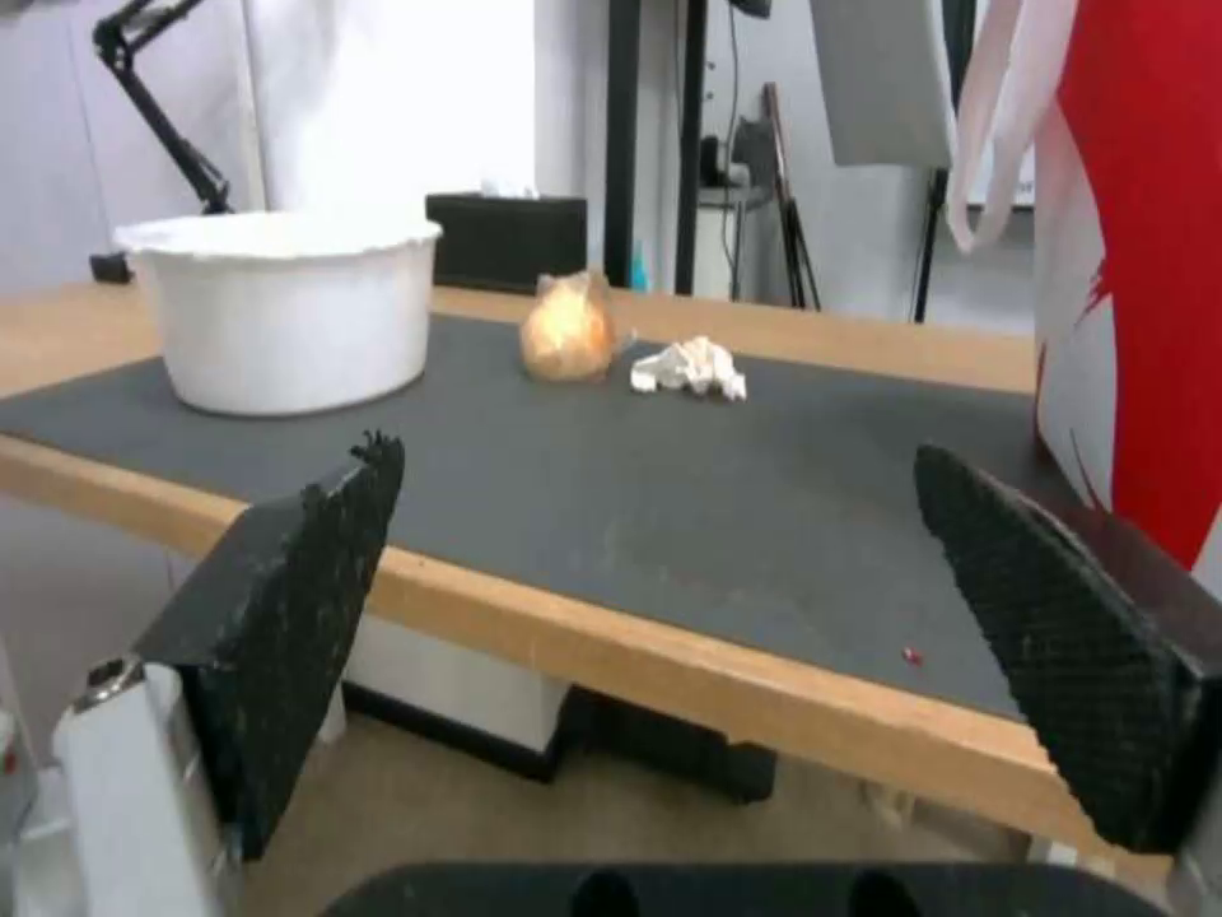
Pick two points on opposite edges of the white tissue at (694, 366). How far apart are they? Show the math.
Physical size ≈ 8.2 cm
Edges: (636, 361), (735, 370)
Size in pixels = sqrt((735 - 636)^2 + (370 - 361)^2) = 99 px
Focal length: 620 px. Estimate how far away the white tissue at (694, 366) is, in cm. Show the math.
Depth = focal length * physical size / size in pixels = 620 * 8.2 / 99 = 51.4 cm
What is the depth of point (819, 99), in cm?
273.1
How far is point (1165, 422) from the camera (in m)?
0.251
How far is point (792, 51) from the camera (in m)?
2.722
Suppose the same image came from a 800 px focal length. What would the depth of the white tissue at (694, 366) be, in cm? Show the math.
Depth = focal length * physical size / size in pixels = 800 * 8.2 / 99 = 66.3 cm
